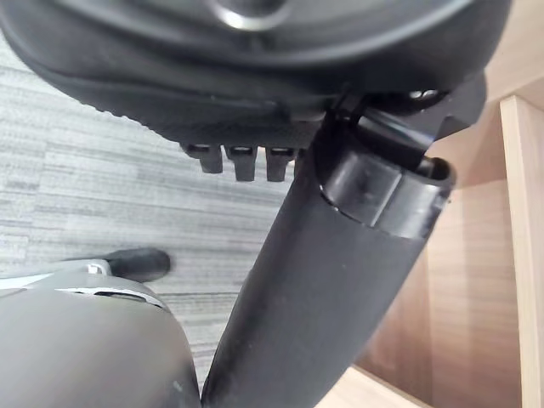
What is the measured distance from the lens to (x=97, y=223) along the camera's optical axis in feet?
1.649

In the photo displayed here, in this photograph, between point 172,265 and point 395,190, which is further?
point 172,265

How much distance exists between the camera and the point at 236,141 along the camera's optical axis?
0.084 metres

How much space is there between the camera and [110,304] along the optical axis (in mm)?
137

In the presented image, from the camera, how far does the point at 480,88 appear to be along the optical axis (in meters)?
0.062

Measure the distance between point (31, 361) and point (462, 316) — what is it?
0.785m

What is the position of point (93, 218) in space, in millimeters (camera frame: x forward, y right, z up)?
(502, -369, -2)

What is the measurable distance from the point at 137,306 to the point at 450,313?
757mm

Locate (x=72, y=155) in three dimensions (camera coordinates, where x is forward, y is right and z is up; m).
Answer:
(0.499, -0.410, 0.122)

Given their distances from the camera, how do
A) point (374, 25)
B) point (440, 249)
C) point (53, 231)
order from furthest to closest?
point (440, 249) > point (53, 231) > point (374, 25)

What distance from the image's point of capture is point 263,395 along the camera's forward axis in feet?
0.206

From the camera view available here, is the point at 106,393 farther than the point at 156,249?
No

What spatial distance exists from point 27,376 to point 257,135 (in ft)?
0.360

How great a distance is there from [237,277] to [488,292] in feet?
1.913

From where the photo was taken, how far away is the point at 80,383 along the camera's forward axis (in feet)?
0.276

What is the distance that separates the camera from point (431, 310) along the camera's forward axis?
70.7 centimetres

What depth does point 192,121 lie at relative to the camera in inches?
2.37

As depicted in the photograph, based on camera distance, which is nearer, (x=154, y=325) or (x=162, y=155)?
(x=154, y=325)

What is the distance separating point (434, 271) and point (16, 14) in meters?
0.843

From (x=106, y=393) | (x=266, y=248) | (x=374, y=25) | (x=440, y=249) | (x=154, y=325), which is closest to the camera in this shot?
(x=374, y=25)

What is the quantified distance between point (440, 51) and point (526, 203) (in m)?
0.379

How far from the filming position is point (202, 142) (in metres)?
0.087

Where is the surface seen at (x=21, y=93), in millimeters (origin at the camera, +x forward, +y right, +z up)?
(478, -499, 236)
